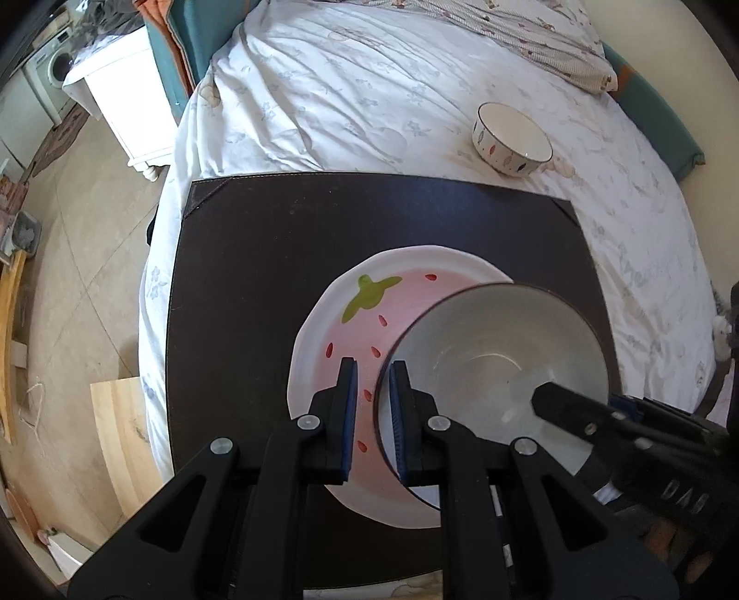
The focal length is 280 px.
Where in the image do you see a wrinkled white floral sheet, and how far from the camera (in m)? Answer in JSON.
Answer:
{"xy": [350, 93], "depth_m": 0.322}

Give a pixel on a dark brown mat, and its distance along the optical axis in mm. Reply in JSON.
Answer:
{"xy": [259, 258], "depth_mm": 229}

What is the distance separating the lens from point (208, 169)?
0.246 metres

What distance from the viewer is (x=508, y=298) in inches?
4.93

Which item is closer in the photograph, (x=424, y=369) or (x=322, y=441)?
(x=322, y=441)

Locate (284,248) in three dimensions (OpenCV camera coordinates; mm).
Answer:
(-76, -42, 236)

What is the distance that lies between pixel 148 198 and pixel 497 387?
1.083 meters

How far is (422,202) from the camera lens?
277mm

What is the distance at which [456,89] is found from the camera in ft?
1.212

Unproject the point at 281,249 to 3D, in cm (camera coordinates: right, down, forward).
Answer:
(-7.8, -4.1, 23.5)

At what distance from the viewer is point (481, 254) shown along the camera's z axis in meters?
0.269

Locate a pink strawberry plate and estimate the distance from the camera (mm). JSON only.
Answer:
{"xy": [369, 314], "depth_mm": 201}

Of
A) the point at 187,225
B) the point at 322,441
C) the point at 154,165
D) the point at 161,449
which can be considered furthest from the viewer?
the point at 154,165

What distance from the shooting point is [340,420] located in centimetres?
8.2

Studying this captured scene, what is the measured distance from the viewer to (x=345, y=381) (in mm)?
101

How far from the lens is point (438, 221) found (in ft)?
0.893

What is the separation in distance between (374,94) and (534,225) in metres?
0.281

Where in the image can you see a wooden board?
[120, 438]

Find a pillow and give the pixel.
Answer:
[530,33]

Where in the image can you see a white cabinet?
(124, 106)

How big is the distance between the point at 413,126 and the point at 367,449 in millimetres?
361

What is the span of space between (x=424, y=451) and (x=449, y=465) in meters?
0.010

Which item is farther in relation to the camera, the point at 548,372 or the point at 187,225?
the point at 187,225
